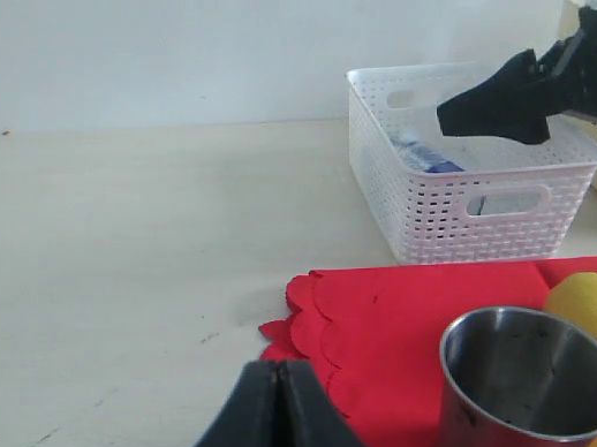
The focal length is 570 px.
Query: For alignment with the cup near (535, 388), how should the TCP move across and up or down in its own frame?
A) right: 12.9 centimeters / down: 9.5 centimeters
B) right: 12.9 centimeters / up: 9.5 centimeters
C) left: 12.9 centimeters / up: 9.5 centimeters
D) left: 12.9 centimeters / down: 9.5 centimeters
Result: A)
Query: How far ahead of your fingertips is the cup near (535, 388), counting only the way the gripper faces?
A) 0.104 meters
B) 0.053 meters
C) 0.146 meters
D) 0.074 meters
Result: C)
